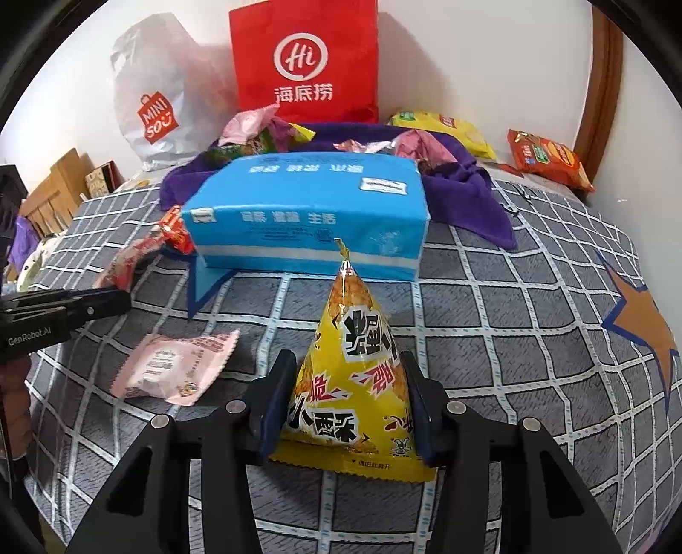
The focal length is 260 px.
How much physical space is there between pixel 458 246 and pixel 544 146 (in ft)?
1.32

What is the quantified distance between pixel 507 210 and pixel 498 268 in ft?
0.34

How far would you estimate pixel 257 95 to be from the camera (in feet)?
1.06

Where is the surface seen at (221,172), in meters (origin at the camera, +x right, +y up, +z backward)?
(-0.094, 0.088, -0.168)

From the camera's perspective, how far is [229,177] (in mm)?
160

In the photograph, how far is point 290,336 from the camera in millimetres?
144

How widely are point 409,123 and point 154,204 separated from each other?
38.5 cm

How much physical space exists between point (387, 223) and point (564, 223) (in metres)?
0.26

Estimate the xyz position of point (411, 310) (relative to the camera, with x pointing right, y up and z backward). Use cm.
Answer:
(3.9, -1.2, -15.4)

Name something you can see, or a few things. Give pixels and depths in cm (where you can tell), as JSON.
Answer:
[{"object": "red paper bag", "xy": [303, 60]}, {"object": "yellow pyramid packet", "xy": [354, 375], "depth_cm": 7.7}, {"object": "pink packet", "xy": [171, 367], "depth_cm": 10.6}, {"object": "tissue pack", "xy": [307, 217], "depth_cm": 13.9}]

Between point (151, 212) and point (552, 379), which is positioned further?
point (151, 212)

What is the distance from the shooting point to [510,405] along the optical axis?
108 millimetres

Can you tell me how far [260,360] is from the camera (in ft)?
0.44

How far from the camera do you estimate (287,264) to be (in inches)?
6.76

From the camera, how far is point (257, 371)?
12.8 cm

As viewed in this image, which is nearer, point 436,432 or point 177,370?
point 436,432

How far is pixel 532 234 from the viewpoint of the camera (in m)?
0.20

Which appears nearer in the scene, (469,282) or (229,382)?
(229,382)
